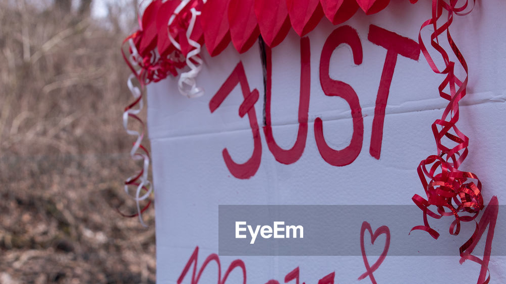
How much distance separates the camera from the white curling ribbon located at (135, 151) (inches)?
51.0

